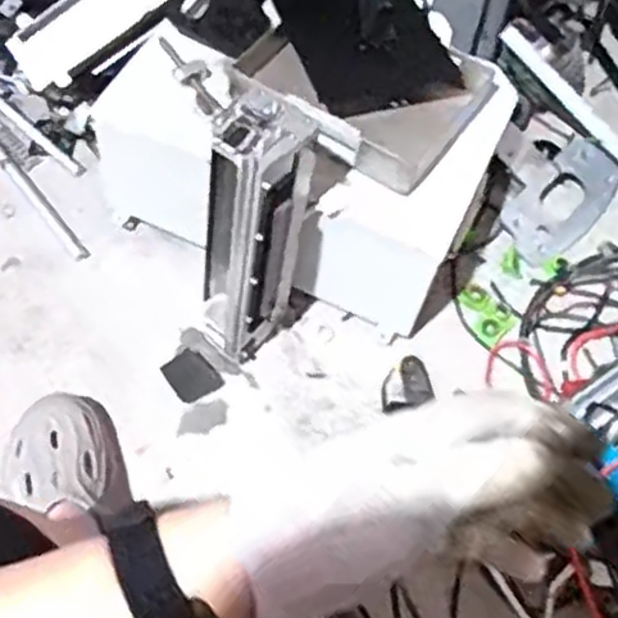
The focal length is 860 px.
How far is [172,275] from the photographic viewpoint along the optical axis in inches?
41.75

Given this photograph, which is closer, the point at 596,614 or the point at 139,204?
the point at 596,614

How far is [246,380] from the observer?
3.321 feet

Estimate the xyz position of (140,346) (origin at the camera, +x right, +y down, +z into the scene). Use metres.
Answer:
(-0.205, 0.046, 1.028)

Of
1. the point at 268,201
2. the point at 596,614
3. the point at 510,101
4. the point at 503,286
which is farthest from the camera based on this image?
the point at 503,286

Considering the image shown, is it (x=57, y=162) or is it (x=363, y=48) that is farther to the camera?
(x=57, y=162)

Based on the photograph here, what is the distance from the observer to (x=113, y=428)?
986 millimetres

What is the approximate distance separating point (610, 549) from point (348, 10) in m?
0.634

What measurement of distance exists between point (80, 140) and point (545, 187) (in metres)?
0.630

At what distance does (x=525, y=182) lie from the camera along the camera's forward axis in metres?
1.157

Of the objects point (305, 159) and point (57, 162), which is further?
point (57, 162)

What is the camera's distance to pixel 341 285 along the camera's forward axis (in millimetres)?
998

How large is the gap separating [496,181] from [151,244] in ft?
1.509

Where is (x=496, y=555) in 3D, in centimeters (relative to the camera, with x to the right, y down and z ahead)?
(8.4, 11.1, 40.6)

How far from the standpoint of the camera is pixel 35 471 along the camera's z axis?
0.875 metres

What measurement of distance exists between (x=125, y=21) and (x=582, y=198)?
647 mm

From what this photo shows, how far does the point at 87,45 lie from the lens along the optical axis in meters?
1.092

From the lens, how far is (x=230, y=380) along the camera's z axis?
3.294ft

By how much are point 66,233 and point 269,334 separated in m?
0.308

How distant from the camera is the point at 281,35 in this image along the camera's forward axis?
998 millimetres

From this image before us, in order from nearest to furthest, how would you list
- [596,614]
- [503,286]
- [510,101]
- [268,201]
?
[268,201], [596,614], [510,101], [503,286]

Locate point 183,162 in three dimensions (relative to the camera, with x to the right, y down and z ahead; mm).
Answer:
(-150, -176, 1009)

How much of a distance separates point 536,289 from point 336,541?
32.34 inches
